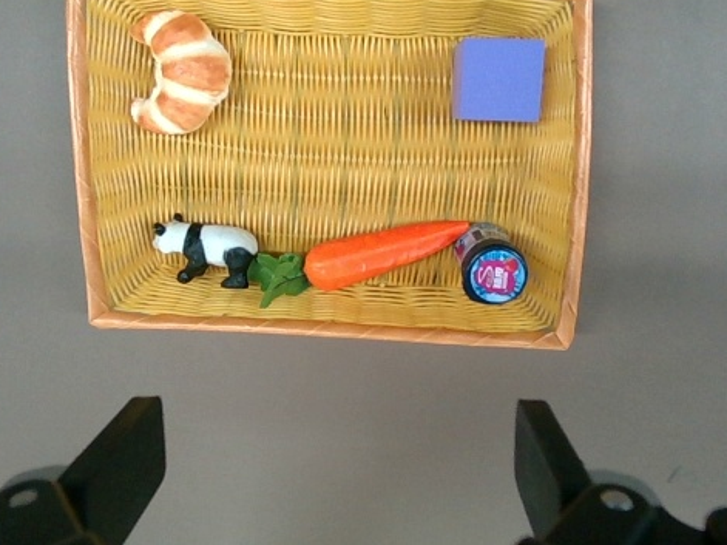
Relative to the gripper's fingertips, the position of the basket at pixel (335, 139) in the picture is higher.
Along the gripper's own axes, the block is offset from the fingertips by 0.100 m right, 0.140 m up and 0.294 m forward.
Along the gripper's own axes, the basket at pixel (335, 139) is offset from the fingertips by 0.026 m left, 0.090 m up and 0.362 m forward.
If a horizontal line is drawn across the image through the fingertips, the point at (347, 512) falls below it.
